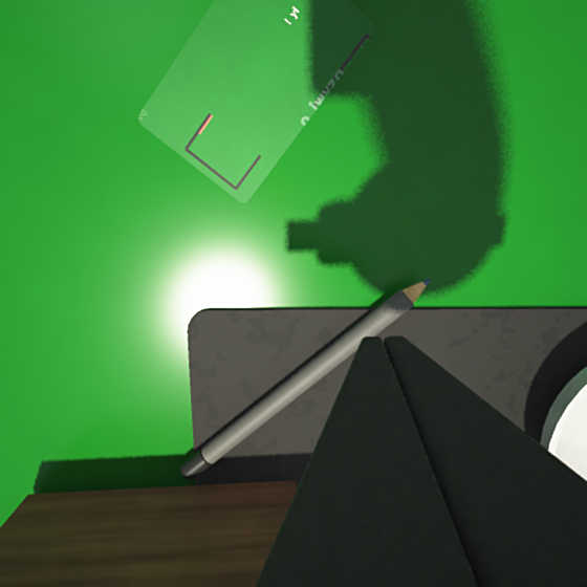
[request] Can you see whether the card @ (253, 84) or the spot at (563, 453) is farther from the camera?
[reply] The spot at (563, 453)
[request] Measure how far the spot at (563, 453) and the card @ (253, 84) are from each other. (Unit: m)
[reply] 0.222 meters
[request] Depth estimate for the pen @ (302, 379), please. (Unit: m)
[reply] 0.174 meters
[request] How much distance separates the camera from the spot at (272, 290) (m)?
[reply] 0.176 meters
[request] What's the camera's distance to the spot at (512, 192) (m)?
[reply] 0.170 meters
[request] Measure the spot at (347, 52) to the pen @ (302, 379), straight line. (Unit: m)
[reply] 0.135 meters
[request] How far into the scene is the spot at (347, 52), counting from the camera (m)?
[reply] 0.154 meters
